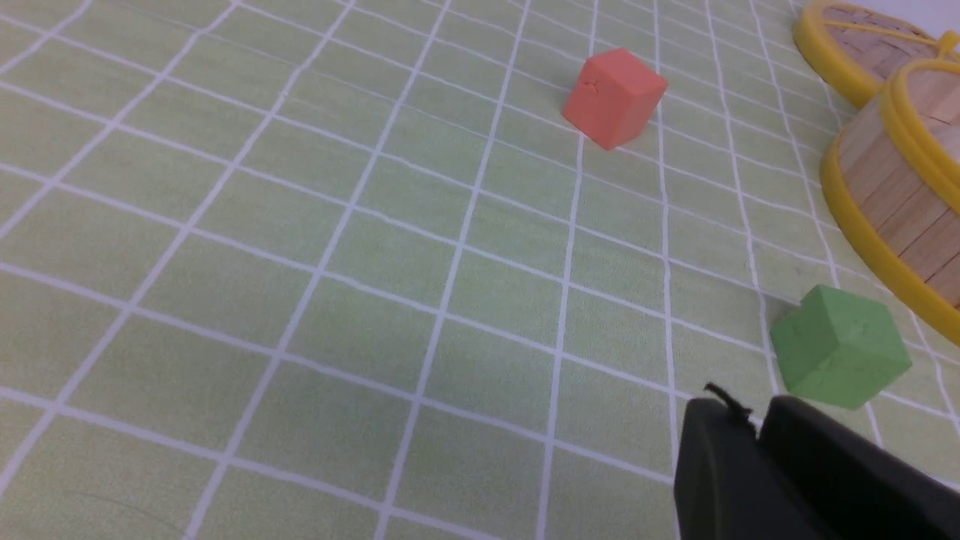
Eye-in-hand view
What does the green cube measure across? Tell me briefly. Maybe 5.5cm.
